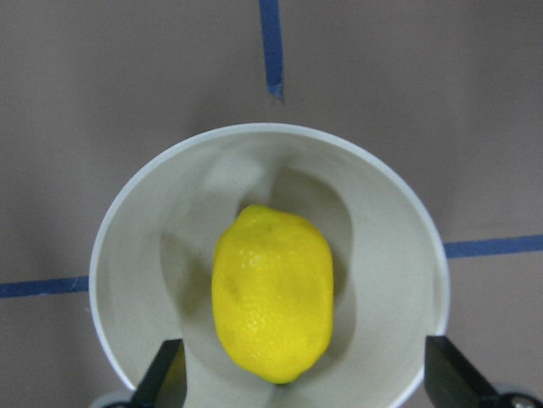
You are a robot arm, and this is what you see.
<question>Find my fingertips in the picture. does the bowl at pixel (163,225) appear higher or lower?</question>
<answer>higher</answer>
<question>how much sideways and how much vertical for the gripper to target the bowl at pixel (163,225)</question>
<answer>6.8 centimeters left, then 4.2 centimeters up</answer>
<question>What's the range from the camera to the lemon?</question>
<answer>17.2 centimeters</answer>
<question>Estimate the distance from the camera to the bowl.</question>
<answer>20.1 centimeters</answer>
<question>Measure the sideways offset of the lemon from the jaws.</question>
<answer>1.2 centimeters left</answer>
